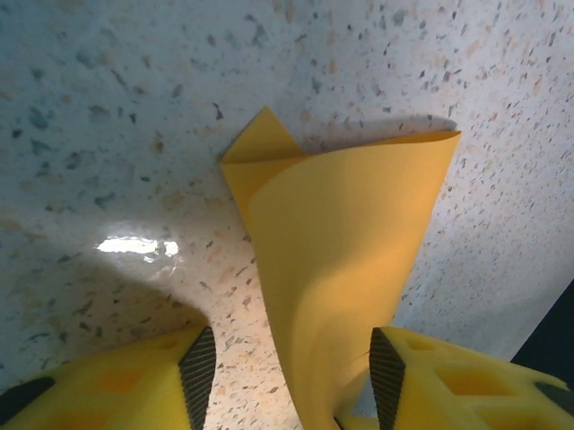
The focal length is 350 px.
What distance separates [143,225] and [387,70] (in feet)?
0.217

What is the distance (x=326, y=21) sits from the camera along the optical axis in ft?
0.223

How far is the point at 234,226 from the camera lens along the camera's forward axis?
8.0cm

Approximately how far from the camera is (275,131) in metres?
0.074

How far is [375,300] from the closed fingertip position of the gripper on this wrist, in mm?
45

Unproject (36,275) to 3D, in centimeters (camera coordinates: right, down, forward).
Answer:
(-4.3, 1.1, 6.0)

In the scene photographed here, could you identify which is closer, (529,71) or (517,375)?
(517,375)

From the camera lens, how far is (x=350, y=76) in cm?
7.8

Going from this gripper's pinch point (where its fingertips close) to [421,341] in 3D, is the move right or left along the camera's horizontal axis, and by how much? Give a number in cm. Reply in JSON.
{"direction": "right", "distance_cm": 2.9}

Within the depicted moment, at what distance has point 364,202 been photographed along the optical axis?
9.4 cm

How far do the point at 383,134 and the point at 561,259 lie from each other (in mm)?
373

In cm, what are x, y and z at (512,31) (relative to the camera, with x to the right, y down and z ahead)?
(7.0, -5.6, 10.7)

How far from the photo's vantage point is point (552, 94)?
5.74 inches

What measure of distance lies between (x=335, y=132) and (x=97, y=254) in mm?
58

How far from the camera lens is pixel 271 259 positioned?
3.36 inches

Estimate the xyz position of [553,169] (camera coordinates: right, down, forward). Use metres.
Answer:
(0.152, -0.026, 0.197)

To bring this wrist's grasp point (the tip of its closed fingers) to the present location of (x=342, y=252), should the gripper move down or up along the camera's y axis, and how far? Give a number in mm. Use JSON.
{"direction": "up", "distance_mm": 24}

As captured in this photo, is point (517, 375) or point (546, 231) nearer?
point (517, 375)

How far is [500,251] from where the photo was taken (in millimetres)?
213

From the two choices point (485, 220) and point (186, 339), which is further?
point (485, 220)

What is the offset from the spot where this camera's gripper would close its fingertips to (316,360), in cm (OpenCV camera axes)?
(0.9, 1.7, 2.8)

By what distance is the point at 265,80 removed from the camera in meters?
0.067

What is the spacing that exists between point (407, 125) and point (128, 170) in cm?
7.5

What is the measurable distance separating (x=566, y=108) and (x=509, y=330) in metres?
0.306

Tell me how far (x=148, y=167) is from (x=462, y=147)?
10.8cm

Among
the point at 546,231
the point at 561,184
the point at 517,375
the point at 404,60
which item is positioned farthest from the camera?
the point at 546,231

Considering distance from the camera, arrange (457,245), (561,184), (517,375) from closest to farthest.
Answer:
(517,375), (457,245), (561,184)
